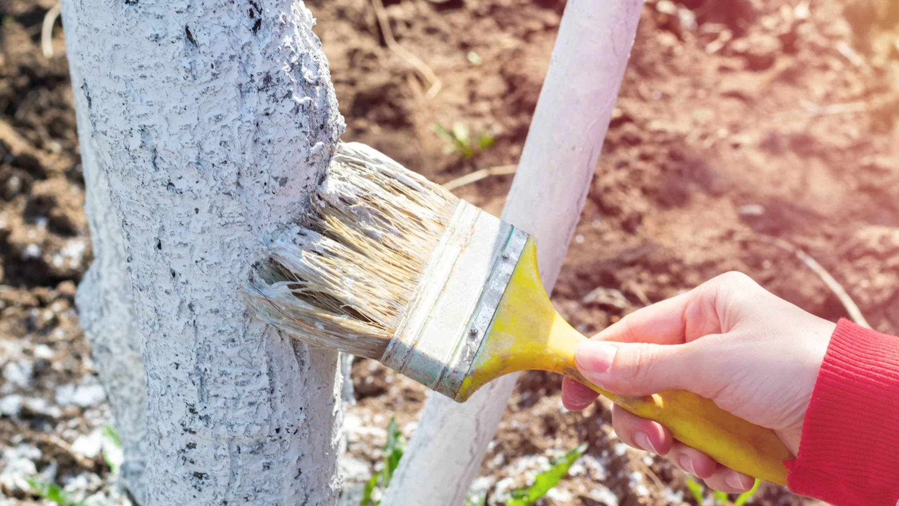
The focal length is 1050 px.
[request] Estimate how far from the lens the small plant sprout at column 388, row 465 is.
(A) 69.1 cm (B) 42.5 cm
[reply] A
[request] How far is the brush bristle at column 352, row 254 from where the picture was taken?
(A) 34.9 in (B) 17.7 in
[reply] B
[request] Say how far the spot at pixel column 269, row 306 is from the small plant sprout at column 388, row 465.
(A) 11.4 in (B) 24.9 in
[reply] A
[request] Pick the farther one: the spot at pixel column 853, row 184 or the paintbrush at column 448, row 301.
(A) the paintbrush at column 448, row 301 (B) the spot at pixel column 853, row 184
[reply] B
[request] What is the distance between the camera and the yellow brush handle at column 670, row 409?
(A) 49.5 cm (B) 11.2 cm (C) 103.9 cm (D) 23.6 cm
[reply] A
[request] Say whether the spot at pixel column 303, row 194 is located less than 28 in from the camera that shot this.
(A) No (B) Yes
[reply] B
